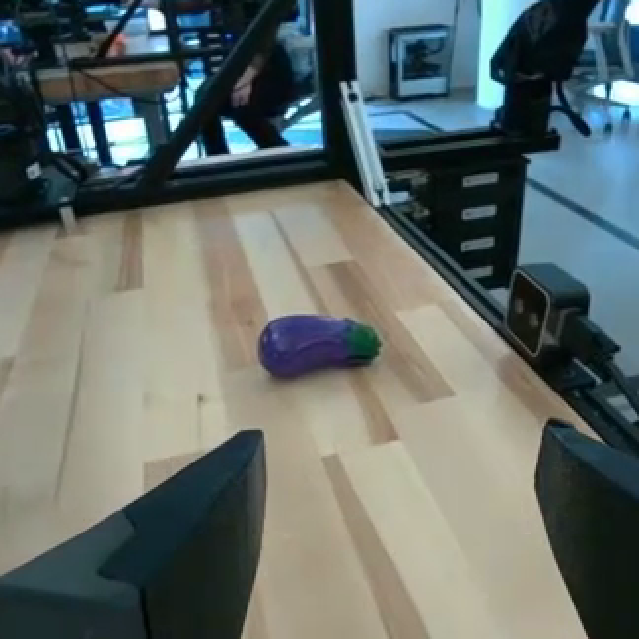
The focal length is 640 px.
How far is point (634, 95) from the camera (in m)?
4.715
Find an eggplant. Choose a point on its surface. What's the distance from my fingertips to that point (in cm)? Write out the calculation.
Where the fingertips would meet: at (397, 454), depth ≈ 11.0 cm
Eggplant: at (306, 344), depth ≈ 39.8 cm
Ahead = object depth - fingertip depth = 39.8 - 11.0 = 28.8 cm
Right of the fingertips ≈ -2.9 cm
Down from the fingertips ≈ -1.9 cm
Total distance = √(ahead² + right² + down²) = √(28.8² + (-2.9)² + (-1.9)²) = 29.0 cm
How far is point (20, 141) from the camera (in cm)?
65.9
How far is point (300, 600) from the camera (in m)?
0.266
